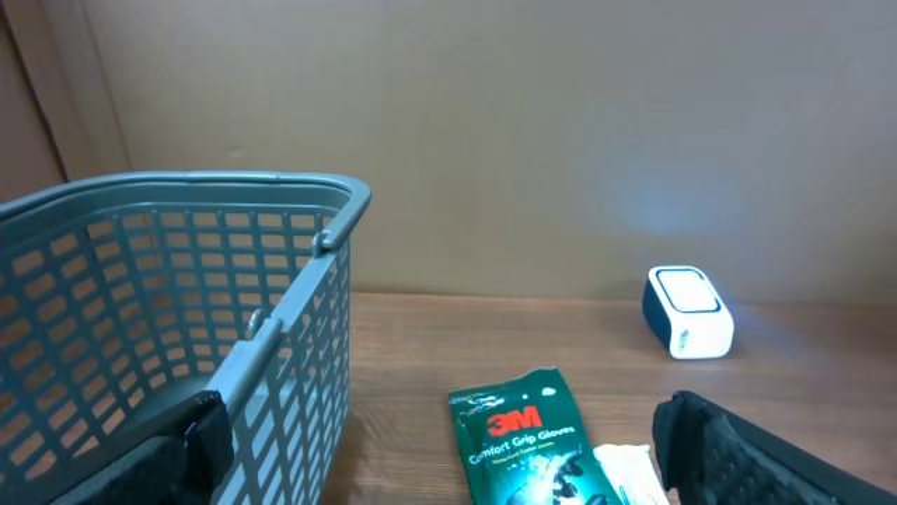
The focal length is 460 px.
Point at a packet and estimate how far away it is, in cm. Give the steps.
Location: (527, 458)
Edge pixels: (464, 466), (585, 435)
Size in the image = √((585 - 464)² + (466 - 435)²) = 125 px
True size ≈ 12.6 cm
Depth = focal length × true size / size in the image = 460 × 12.6 / 125 = 46.4 cm
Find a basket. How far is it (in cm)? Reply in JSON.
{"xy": [157, 258], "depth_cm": 51.4}
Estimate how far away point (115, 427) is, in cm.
47.9
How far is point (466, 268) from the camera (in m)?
0.77
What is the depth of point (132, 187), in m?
0.46
